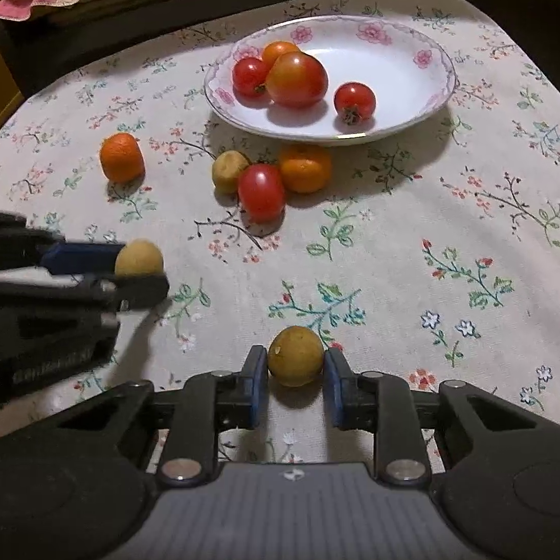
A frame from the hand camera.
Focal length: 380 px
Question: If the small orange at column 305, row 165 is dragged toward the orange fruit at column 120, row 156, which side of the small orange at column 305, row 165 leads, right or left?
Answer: Left.

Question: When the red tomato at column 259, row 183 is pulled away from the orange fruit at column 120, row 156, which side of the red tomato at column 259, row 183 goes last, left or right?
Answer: Left.

